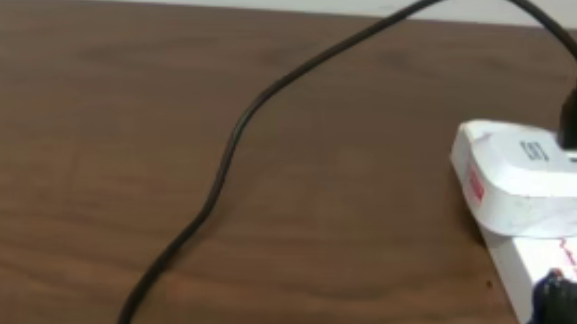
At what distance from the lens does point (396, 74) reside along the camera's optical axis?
0.529m

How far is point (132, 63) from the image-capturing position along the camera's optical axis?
19.90 inches

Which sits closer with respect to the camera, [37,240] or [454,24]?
[37,240]

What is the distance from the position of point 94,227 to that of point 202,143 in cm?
9.8

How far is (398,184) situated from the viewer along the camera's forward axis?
1.370ft

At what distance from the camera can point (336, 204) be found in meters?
0.396

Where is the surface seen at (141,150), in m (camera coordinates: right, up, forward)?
(-0.089, 0.007, 0.418)

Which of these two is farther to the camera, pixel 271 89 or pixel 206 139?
pixel 271 89

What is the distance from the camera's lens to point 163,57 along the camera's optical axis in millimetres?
520

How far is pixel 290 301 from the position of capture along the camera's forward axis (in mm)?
333

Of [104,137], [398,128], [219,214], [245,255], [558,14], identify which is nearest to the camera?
[245,255]

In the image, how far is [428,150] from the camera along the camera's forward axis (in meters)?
0.451

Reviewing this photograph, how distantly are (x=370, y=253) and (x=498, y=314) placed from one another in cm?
6.2

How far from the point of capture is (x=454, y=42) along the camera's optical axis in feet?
1.919

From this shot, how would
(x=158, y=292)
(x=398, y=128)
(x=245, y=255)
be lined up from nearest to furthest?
(x=158, y=292) < (x=245, y=255) < (x=398, y=128)

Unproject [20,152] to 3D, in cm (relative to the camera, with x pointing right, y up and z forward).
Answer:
(-16.1, 0.5, 40.2)

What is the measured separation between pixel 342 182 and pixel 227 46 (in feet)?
0.596

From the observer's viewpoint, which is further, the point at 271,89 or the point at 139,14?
the point at 139,14

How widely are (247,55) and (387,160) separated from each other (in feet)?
0.505

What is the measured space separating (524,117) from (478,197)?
0.473 ft

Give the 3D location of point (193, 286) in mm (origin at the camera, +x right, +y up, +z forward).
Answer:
(-46, -58, 332)

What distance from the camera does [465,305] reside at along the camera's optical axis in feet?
1.132

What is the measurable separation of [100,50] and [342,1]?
0.710 feet
